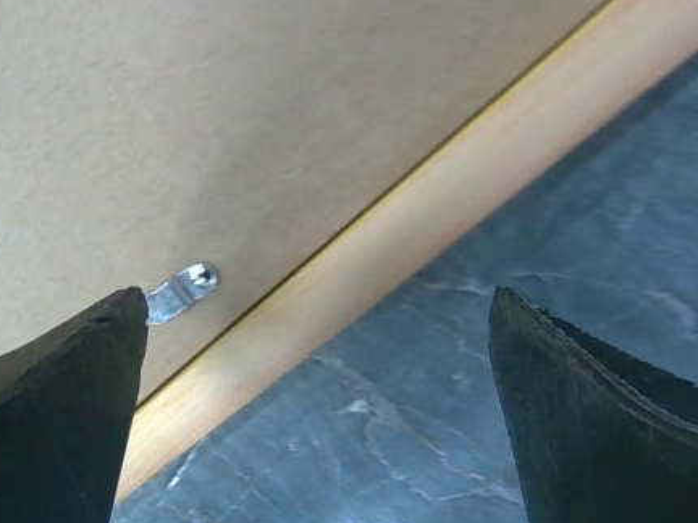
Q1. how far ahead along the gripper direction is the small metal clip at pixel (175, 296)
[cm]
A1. 1.2

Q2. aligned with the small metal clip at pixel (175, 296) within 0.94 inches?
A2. no

